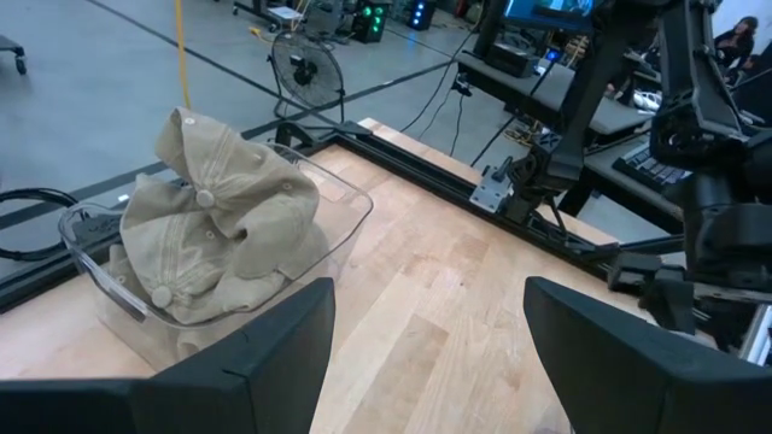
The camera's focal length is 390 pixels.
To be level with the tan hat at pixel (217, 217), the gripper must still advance 23.8 cm.
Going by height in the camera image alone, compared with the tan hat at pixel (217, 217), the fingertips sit lower.
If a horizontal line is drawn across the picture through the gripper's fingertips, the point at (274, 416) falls below it.
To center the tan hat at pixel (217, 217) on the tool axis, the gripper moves 16.7 cm to the left and 6.3 cm down.
